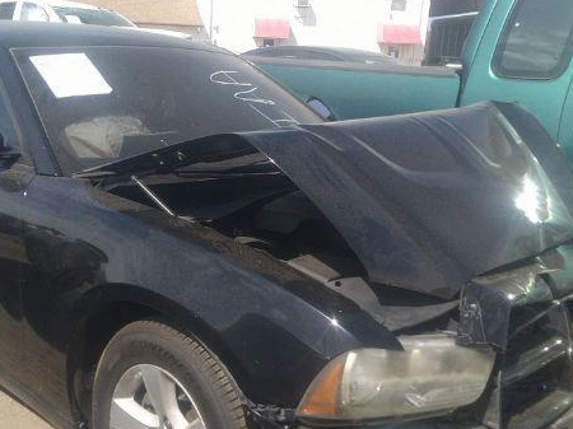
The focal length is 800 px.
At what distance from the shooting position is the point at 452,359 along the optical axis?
211 cm

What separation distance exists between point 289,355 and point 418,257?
51 cm

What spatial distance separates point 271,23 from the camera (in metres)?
36.2

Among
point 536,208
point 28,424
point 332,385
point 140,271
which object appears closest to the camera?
point 332,385

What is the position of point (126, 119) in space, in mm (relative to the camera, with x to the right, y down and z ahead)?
(-636, -378, 3182)

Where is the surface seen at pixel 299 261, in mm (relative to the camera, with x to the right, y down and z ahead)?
(41, 151, 2549)

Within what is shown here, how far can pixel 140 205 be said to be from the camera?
102 inches

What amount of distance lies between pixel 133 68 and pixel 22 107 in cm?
60

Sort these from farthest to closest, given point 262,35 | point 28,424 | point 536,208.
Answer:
point 262,35
point 28,424
point 536,208

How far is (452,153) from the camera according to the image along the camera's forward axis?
9.15ft

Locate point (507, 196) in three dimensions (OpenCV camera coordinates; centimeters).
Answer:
(73, -6, 270)

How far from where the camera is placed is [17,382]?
2888 millimetres

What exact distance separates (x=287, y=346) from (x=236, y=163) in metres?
1.21

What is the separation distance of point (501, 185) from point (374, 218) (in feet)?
2.03

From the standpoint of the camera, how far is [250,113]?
3584mm

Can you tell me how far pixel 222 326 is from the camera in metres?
2.12

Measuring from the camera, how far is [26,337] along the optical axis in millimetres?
2775

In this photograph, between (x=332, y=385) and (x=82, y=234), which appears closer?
(x=332, y=385)

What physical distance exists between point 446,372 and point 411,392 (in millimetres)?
124

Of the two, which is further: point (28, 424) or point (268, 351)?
point (28, 424)

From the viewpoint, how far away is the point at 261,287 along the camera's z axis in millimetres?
2119

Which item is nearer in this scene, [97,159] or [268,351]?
[268,351]

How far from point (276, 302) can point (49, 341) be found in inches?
39.5
